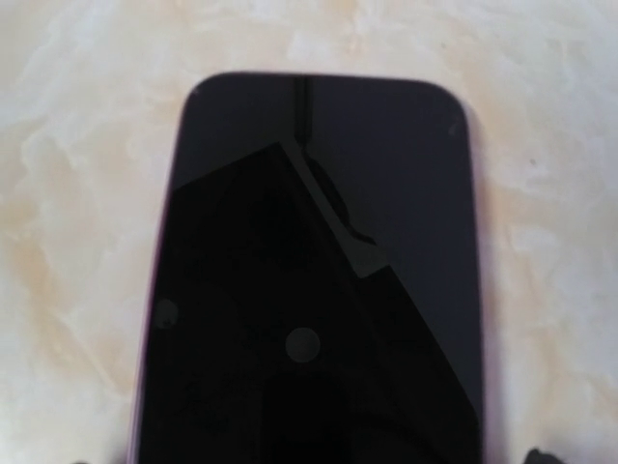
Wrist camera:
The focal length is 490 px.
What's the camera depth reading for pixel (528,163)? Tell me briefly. In camera coordinates, pixel (528,163) has a depth of 11.9 cm.
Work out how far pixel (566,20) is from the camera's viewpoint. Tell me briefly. The camera sees pixel (566,20) at a depth of 13.5 cm.
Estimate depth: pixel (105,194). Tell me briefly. Pixel (105,194) is at a depth of 11.8 cm.
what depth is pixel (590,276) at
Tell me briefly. The distance between the lens and pixel (590,276) is 10.9 cm.
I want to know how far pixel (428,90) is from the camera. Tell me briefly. The camera depth at pixel (428,90) is 12.0 cm.
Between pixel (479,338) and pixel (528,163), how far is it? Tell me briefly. Going straight from pixel (528,163) to pixel (479,338) covers 4.9 cm.
